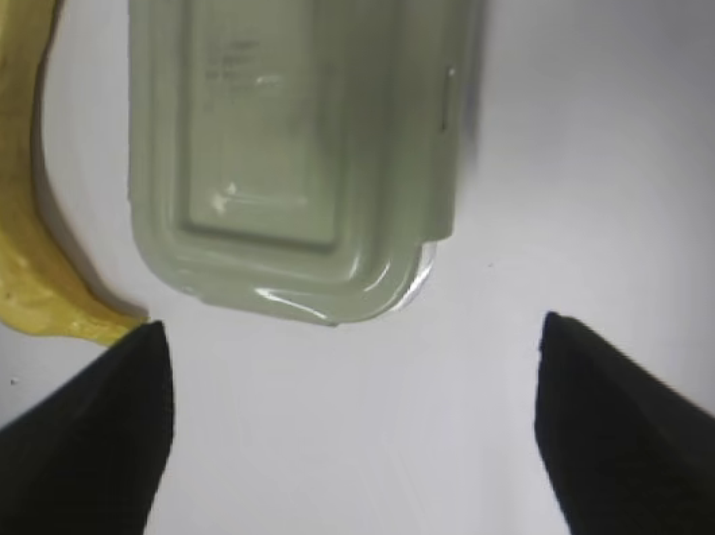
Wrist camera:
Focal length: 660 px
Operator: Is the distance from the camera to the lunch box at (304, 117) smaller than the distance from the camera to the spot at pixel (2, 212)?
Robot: Yep
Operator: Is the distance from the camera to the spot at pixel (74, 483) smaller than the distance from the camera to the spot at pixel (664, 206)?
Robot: Yep
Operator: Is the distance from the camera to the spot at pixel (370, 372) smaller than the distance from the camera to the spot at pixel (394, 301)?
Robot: Nope
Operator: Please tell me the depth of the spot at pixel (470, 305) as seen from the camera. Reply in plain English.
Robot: Looking through the camera, the spot at pixel (470, 305) is about 24.8 cm away.
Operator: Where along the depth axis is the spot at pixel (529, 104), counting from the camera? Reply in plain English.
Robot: From where the picture was taken, the spot at pixel (529, 104) is about 22.5 cm away.
